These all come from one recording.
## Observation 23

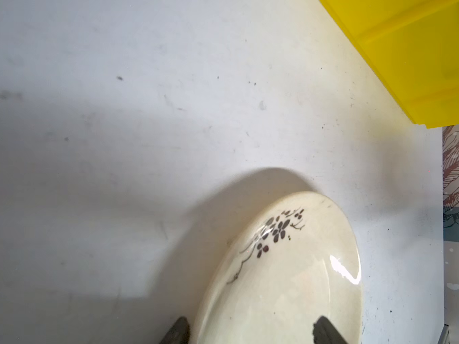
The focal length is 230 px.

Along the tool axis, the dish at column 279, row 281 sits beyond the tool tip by 35 mm.
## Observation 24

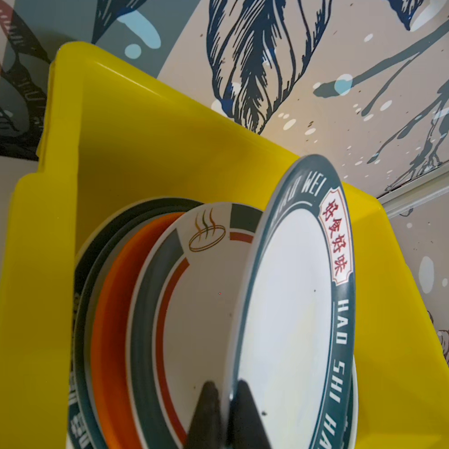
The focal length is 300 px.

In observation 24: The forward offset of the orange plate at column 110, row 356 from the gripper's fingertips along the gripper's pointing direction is 41 mm.
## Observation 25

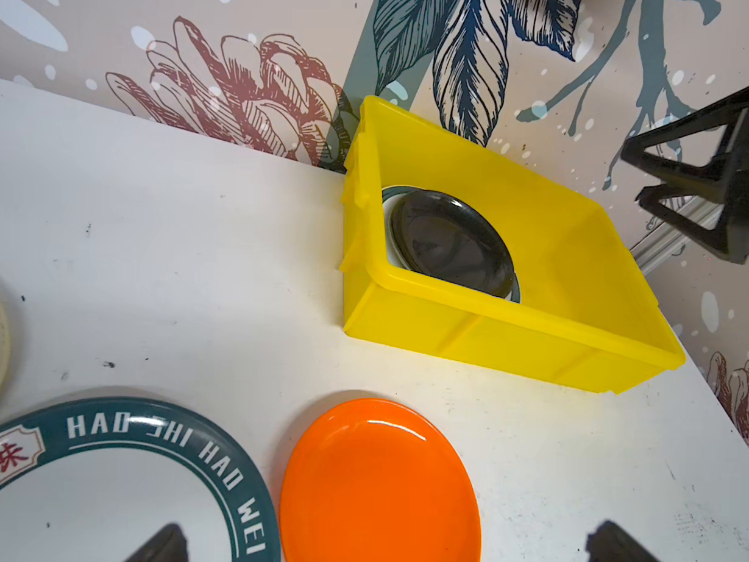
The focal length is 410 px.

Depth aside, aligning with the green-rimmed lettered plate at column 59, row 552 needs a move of 165 mm to the left and 109 mm down.
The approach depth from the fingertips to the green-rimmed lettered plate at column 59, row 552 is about 71 mm.
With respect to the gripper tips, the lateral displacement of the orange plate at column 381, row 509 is 3 mm to the left.
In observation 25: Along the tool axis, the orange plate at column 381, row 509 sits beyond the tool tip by 140 mm.
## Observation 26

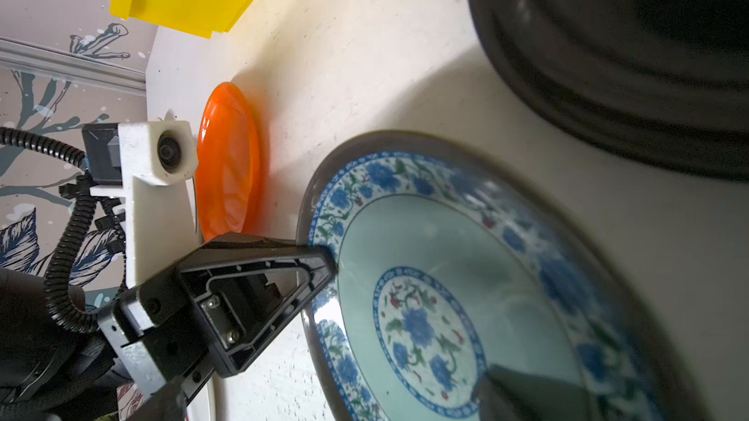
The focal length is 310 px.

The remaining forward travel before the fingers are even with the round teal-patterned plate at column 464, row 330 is 17 mm.
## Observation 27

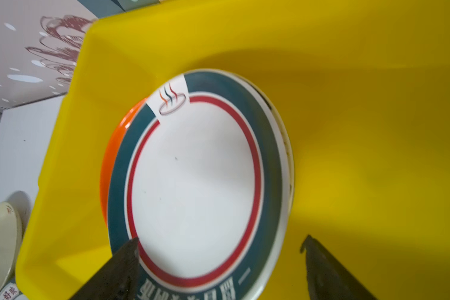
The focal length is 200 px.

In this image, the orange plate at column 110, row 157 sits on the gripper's left.
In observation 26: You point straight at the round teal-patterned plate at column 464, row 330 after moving 45 mm to the right and 9 mm up.
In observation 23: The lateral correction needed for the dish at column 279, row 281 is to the right.
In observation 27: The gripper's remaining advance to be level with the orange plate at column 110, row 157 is 117 mm.
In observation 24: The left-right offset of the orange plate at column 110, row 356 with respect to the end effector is 54 mm to the left.
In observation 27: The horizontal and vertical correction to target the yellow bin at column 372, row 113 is 123 mm to the right and 28 mm up.
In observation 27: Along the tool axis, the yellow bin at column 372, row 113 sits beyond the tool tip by 96 mm.
